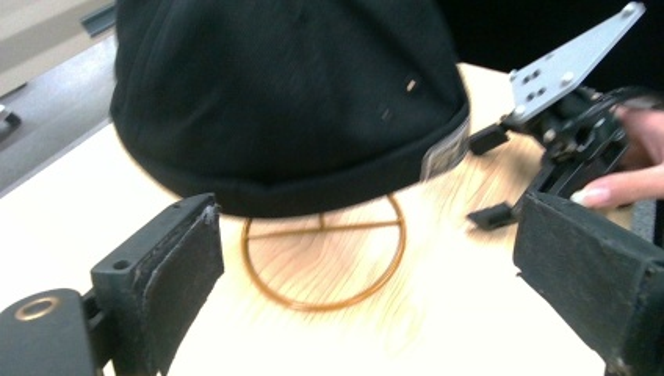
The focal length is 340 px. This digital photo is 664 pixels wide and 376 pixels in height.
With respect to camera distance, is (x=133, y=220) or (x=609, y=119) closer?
(x=609, y=119)

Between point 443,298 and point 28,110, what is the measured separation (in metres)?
2.045

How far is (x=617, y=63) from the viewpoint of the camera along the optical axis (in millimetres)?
1016

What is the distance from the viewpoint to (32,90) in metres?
1.692

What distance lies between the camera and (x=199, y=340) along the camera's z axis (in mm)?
278

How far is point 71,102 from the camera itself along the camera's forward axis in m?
1.588

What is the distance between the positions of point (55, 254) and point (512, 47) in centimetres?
132.8

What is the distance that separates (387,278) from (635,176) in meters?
0.196

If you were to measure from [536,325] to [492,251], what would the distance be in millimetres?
65

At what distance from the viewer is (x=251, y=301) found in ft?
0.965

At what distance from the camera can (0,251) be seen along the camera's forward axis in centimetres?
35.7

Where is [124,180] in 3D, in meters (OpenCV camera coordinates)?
(-0.248, -0.009, 0.403)

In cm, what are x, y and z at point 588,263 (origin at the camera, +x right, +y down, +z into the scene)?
(5.5, 1.6, 7.2)

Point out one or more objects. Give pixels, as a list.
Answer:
- cap (288, 102)

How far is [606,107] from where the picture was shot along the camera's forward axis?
231mm

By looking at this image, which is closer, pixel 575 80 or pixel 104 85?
pixel 575 80

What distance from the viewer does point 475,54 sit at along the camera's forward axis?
4.098 ft
